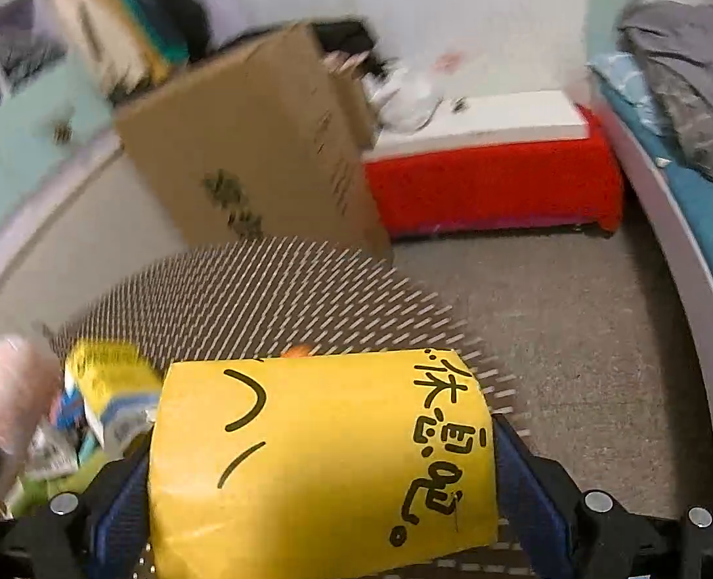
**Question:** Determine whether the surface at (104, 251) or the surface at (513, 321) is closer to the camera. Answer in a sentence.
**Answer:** In this photo, of the surface at (104, 251) and the surface at (513, 321), the one closer to the camera is the surface at (104, 251).

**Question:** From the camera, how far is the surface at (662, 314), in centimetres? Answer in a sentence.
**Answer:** The surface at (662, 314) appears at a camera distance of 91.2 cm.

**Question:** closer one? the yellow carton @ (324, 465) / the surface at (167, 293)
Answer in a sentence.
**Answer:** Comparing the yellow carton @ (324, 465) and the surface at (167, 293), the smaller distance from the camera belongs to the yellow carton @ (324, 465).

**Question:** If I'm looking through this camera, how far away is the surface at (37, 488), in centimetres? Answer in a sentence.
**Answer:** From where the picture was taken, the surface at (37, 488) is about 20.6 cm away.

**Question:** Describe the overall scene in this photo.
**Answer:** The photo shows a somewhat cluttered room with a grey floor and a bed at the right edge. A large box stands near a low, red-sided piece with a white top. In the foreground, a yellow object with black handwriting on it is in front of a round, patterned surface.

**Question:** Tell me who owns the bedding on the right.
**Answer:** The photo can't show who owns it.

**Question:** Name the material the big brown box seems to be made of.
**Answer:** Cardboard.

